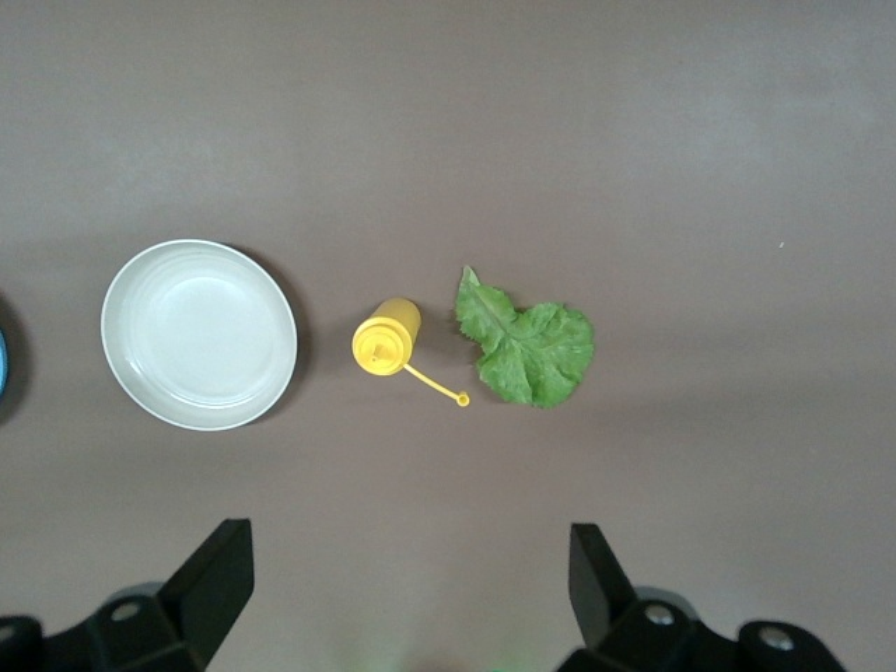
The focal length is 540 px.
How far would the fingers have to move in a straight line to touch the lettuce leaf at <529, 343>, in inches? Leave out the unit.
15.9

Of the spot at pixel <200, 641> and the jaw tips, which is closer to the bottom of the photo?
the spot at pixel <200, 641>

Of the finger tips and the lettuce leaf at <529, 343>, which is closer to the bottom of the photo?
the finger tips

